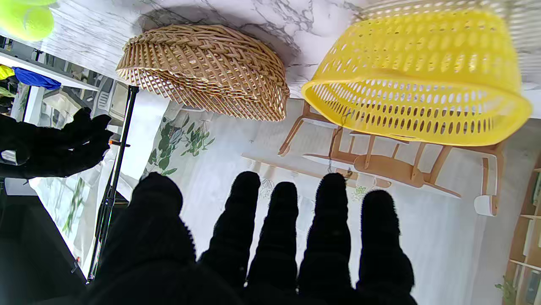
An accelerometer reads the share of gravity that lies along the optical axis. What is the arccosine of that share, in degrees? 87°
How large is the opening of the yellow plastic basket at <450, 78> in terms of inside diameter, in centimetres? 16.7 centimeters
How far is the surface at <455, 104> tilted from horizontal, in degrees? 65°
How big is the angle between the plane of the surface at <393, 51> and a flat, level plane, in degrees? 67°
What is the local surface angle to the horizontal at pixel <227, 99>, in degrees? 58°
